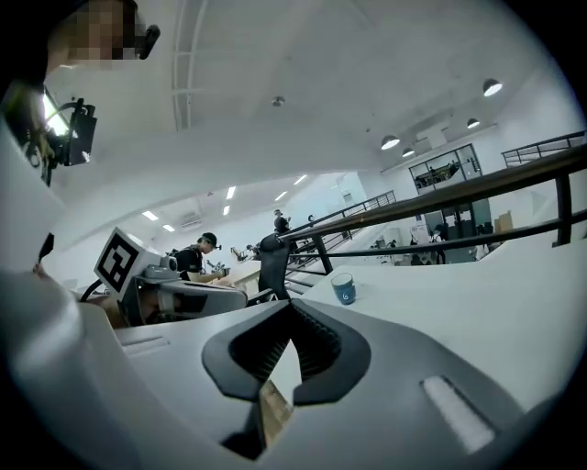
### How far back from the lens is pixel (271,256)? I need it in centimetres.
I'd say 146.0 centimetres.

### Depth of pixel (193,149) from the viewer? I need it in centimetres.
I'd estimate 185.9 centimetres.

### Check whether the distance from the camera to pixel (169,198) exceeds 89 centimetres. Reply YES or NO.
YES.

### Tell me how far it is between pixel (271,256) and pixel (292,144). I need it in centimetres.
Around 268.0 centimetres, point to point.

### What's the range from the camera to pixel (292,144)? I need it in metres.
It's 2.862 metres away.

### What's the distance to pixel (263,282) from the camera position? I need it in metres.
I'd estimate 1.440 metres.

